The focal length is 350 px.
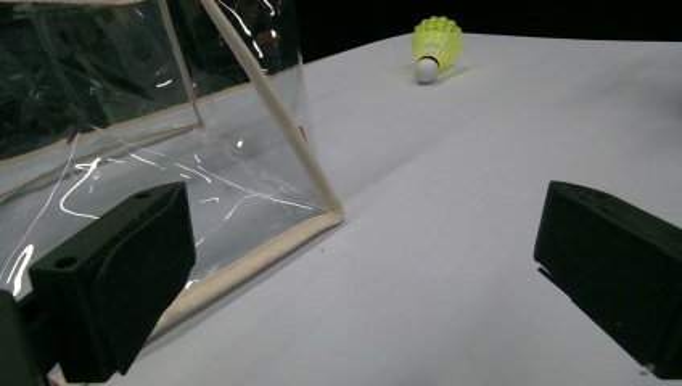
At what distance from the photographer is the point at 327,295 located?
0.17 m

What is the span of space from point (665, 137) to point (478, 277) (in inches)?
8.28

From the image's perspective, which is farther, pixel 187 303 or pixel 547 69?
pixel 547 69

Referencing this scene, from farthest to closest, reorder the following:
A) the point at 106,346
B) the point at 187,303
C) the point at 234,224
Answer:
the point at 234,224, the point at 187,303, the point at 106,346

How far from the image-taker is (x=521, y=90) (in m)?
0.36

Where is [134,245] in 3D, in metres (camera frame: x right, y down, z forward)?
(-0.040, 0.010, 0.068)

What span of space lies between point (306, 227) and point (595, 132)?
0.24 m

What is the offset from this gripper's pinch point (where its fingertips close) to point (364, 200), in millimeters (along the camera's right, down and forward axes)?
(5, 3, 118)

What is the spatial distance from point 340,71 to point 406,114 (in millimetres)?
190

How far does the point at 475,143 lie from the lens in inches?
10.97

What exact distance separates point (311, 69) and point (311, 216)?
1.168ft

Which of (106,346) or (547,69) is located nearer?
(106,346)

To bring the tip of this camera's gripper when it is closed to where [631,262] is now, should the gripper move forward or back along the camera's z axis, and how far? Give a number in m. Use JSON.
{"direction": "back", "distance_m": 0.054}

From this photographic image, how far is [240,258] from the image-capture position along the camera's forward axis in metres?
0.18

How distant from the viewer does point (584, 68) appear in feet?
1.32

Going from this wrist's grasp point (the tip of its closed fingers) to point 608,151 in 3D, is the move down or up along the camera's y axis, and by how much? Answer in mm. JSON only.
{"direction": "up", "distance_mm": 32}

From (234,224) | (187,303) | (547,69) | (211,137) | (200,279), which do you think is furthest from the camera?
(547,69)

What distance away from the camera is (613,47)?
0.46m

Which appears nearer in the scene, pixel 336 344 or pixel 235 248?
pixel 336 344

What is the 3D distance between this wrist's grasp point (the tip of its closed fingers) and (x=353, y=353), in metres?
0.07

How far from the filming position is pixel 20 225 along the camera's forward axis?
0.820 feet

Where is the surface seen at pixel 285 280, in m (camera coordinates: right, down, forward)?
(-0.028, 0.044, 0.178)

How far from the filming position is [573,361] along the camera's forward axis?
129mm

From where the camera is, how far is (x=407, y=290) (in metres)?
0.16

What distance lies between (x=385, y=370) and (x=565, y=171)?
187 millimetres

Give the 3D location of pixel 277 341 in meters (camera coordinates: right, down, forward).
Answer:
(-0.027, 0.063, 0.149)

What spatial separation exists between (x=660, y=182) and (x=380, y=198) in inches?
6.73
